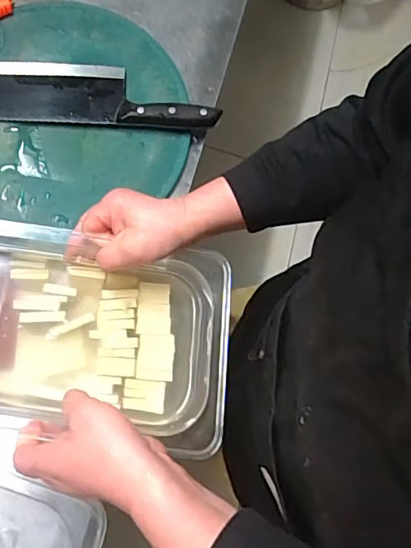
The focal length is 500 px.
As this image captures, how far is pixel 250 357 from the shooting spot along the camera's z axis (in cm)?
54.7

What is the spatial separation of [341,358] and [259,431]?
0.215 m

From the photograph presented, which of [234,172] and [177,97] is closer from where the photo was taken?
[234,172]

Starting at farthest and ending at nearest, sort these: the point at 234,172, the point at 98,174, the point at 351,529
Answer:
the point at 98,174 → the point at 234,172 → the point at 351,529

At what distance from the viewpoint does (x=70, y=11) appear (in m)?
0.588

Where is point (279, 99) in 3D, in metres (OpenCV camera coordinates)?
(0.226, -0.571, 1.609)

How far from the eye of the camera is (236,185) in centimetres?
43.7

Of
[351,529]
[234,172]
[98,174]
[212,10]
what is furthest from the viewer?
[212,10]

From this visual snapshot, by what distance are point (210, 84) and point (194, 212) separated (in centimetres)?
26.9

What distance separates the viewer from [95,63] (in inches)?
22.51

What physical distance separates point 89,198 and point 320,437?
1.139 feet

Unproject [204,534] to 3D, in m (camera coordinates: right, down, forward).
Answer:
(-0.005, 0.153, 0.330)

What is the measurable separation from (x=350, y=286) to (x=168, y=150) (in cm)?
34.2

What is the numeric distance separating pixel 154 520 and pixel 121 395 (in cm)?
15.6

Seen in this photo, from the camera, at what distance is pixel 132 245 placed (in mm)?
420

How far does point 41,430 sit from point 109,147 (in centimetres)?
31.6

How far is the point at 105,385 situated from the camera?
1.553 feet

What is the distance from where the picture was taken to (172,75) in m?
0.597

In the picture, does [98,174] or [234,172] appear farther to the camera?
[98,174]

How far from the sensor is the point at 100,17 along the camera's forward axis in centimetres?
59.6

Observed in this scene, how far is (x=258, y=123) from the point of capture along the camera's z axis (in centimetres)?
159.2

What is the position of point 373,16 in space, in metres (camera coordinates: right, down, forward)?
(0.540, -0.854, 1.660)
